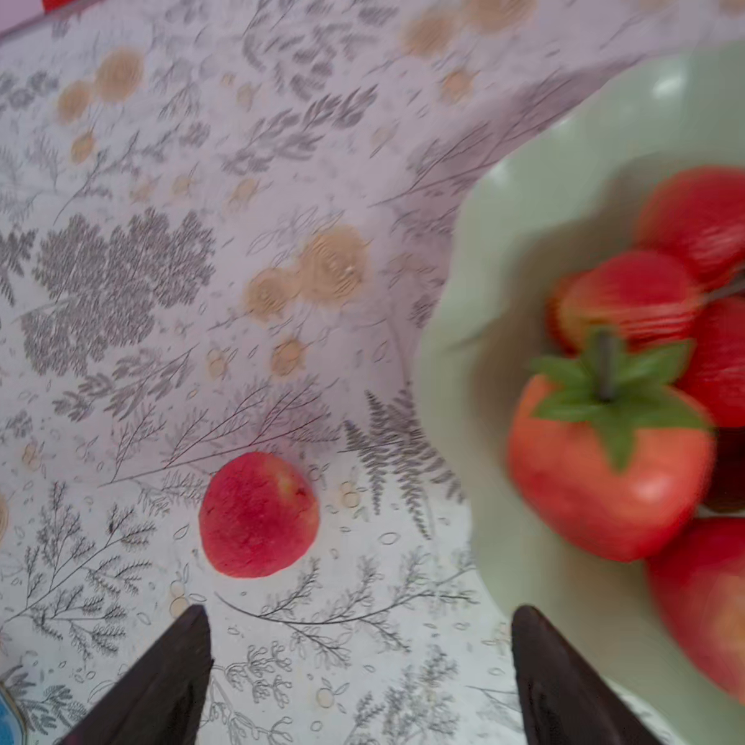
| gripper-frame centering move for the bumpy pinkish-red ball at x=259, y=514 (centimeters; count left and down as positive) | (+4.5, +4.1) |
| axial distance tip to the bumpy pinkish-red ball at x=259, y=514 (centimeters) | 7.9 |
